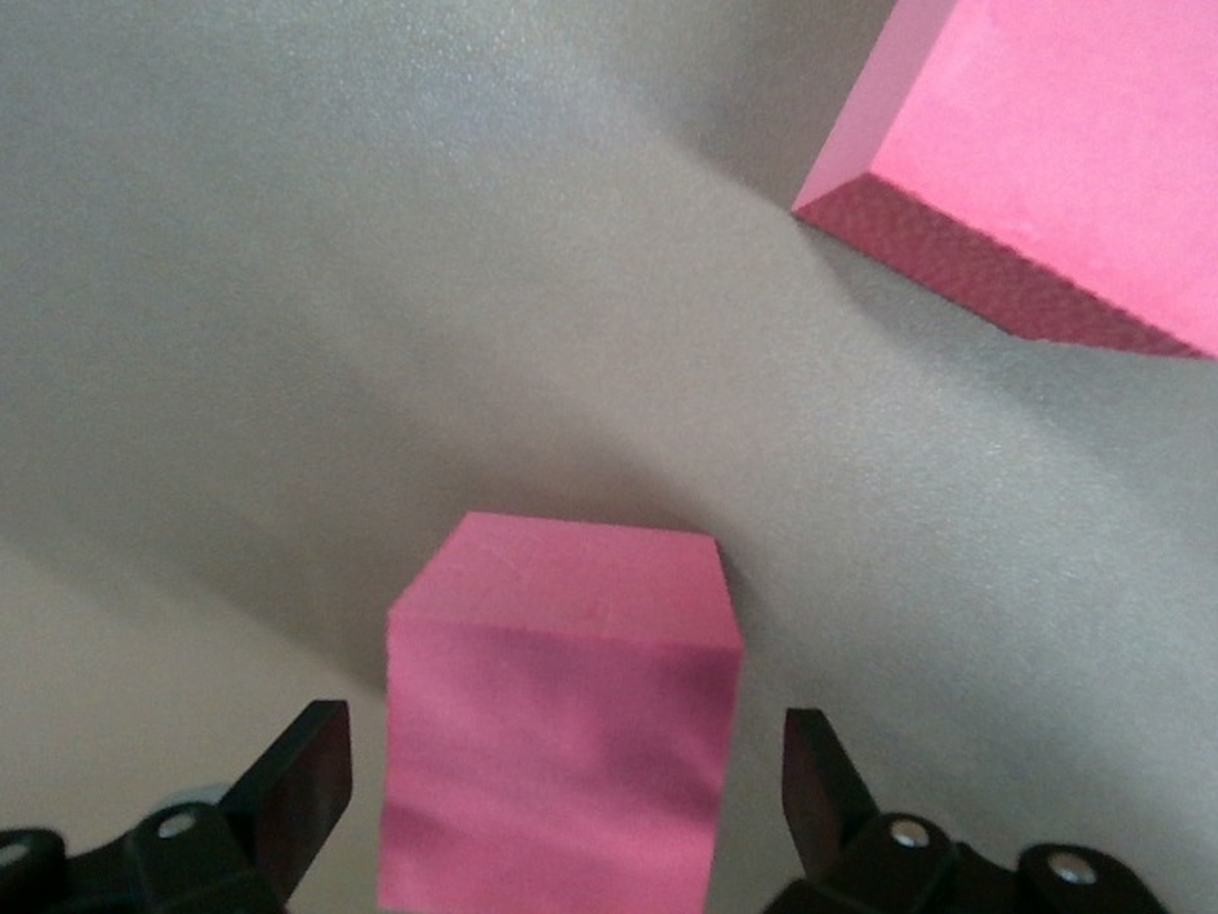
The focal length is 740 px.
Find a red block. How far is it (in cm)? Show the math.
Pixel: (554, 667)
Opposite edges: (388, 711), (729, 723)
Span in the image = sqrt((729 - 388)^2 + (723 - 711)^2) = 341 px
Physical span ≈ 5.7 cm
Depth = focal length * physical span / span in the image = 740 * 5.7 / 341 = 12.4 cm
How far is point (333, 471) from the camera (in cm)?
17.6
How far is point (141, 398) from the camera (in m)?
0.17
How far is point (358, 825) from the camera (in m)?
0.20
